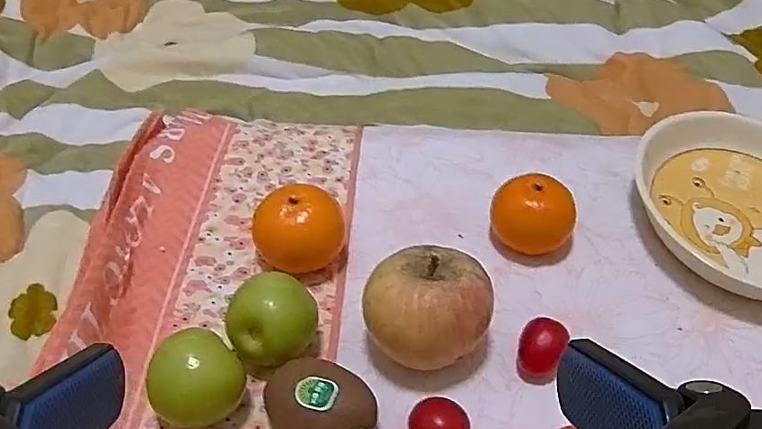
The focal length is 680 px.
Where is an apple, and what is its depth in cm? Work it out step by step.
Position in the image: (273, 312)
Edge pixels: (229, 339), (313, 297)
Apparent size = √((313 − 229)² + (339 − 297)²) = 94 px
Real size ≈ 5.4 cm
Depth = focal length × real size ÷ apparent size = 680 × 5.4 ÷ 94 = 39.1 cm
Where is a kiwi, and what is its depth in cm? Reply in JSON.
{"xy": [318, 405], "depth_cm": 33.2}
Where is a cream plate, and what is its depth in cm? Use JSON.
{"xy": [739, 198], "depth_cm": 47.0}
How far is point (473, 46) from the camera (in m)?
0.98
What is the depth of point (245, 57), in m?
0.97
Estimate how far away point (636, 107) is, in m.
0.86
